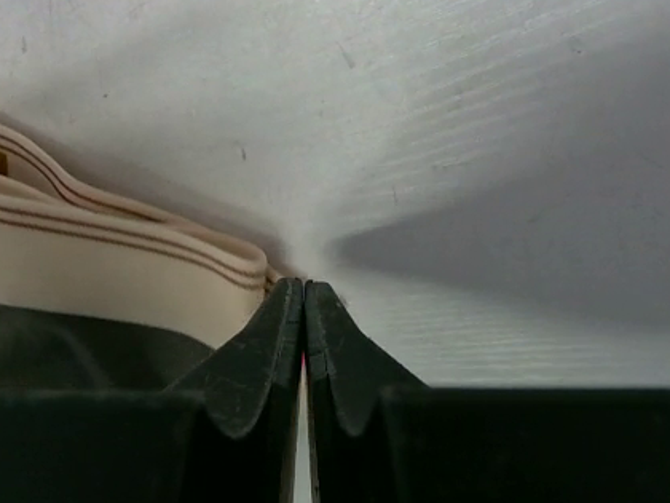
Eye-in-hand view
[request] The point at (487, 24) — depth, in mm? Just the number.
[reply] 119
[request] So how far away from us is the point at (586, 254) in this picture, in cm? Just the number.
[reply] 13.5
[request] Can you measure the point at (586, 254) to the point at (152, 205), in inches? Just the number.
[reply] 4.5
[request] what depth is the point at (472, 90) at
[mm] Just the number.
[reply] 127
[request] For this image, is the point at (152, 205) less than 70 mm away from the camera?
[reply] no
